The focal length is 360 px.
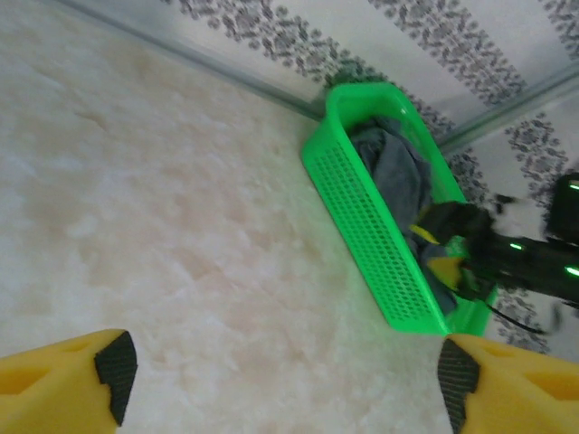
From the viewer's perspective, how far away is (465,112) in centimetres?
67.9

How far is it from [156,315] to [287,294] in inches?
5.92

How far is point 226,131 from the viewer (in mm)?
428

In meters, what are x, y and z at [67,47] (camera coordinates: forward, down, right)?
(0.330, -0.162, -0.203)

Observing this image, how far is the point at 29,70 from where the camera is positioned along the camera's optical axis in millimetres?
299

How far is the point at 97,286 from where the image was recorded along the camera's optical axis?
27.5 centimetres

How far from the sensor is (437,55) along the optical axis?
0.529m

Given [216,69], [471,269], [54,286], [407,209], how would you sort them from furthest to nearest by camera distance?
1. [407,209]
2. [216,69]
3. [471,269]
4. [54,286]

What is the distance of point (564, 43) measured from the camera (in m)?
0.542

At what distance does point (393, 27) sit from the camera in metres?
0.467

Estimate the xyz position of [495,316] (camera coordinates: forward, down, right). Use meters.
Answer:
(0.657, 0.179, 0.395)

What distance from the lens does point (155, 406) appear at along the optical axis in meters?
0.271

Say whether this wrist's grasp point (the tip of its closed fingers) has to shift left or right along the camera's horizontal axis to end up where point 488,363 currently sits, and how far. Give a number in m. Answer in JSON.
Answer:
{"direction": "right", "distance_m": 0.042}

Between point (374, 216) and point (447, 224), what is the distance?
0.288 ft

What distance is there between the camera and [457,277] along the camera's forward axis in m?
0.447

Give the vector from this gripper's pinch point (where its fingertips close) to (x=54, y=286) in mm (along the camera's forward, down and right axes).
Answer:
(162, 14, -167)

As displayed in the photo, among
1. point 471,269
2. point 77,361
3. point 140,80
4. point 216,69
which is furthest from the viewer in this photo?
point 216,69

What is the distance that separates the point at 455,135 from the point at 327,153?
0.425 metres

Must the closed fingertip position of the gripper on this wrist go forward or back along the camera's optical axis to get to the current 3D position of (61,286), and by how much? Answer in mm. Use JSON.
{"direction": "forward", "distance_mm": 165}

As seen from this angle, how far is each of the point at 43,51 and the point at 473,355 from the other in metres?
0.392

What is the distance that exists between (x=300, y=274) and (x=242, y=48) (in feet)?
0.980

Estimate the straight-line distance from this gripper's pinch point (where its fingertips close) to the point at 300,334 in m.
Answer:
0.312

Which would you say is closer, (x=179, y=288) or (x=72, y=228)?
(x=72, y=228)

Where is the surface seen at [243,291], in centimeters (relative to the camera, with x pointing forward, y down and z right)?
(36.2, 7.3, -4.0)

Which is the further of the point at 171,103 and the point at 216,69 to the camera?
the point at 216,69

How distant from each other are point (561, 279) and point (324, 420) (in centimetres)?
27.5

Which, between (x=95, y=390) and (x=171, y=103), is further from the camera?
(x=171, y=103)
